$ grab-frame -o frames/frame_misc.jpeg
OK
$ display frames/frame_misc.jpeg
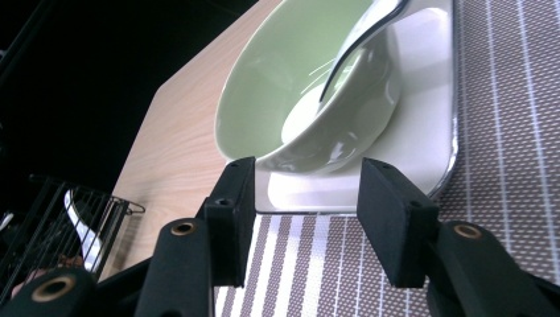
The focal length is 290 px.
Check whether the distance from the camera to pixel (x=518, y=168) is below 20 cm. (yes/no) Yes
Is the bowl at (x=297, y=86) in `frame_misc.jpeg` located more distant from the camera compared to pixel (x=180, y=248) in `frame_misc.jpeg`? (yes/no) Yes
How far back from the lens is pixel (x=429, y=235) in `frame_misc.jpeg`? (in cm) 7.0 cm
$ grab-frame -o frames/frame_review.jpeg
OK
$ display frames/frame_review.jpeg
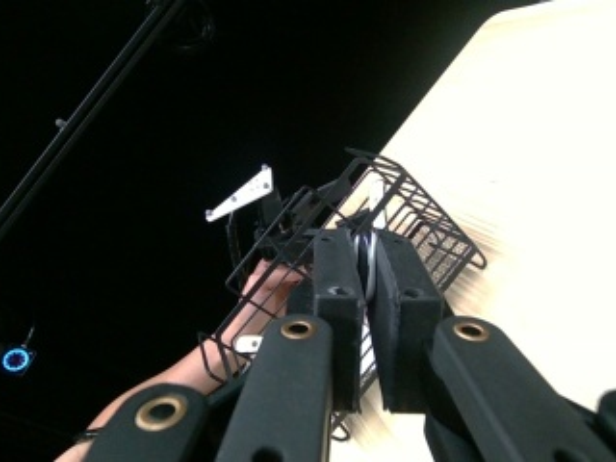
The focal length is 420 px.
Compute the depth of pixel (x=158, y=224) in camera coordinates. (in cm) 113.2 cm
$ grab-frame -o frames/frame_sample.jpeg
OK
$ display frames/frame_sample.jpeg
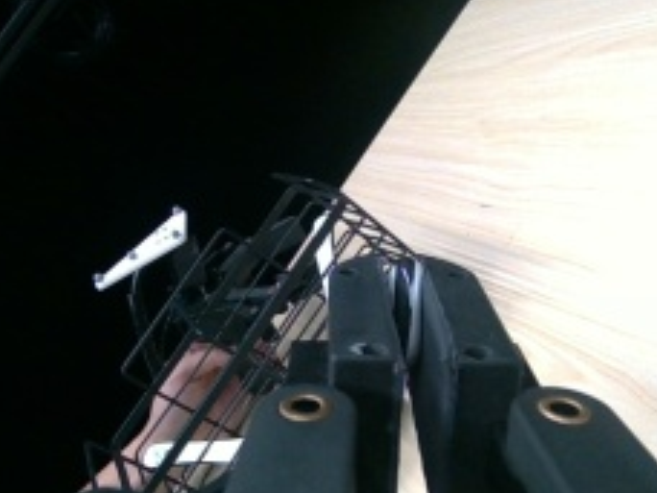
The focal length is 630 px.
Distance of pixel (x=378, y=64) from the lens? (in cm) 128.5 cm
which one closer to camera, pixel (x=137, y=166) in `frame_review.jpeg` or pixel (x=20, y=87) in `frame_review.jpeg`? Pixel (x=20, y=87) in `frame_review.jpeg`
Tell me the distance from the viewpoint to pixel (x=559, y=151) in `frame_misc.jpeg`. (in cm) 11.1 cm
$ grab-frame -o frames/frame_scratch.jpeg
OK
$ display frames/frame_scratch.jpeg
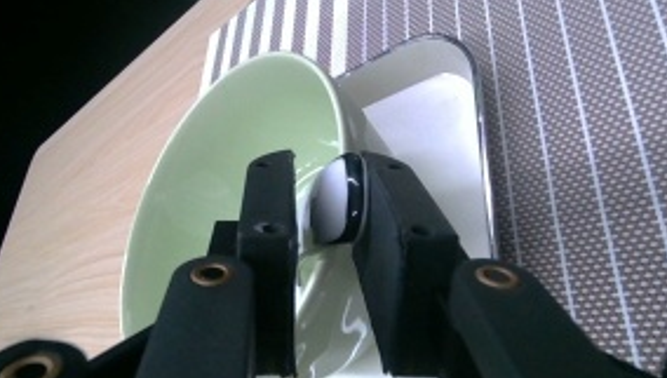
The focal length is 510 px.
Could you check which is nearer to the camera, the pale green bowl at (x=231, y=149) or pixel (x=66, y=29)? The pale green bowl at (x=231, y=149)
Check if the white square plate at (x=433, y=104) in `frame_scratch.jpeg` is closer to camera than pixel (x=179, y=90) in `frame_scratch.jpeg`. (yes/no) Yes
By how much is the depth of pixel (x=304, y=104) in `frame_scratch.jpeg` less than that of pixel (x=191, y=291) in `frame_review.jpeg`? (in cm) 106.8 cm
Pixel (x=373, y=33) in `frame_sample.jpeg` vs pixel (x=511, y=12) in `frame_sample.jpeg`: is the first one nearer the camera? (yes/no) No
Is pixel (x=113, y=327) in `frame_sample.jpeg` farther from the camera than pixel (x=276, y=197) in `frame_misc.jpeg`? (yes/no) Yes
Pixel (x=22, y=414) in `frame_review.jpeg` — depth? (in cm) 113.1 cm
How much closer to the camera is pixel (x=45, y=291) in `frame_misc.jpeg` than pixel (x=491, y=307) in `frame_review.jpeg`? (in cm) 28.2 cm
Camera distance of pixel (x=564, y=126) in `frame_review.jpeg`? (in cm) 38.3 cm
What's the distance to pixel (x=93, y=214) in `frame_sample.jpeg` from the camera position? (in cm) 111.8 cm
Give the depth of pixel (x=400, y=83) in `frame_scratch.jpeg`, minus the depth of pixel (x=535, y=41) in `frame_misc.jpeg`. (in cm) 8.5 cm
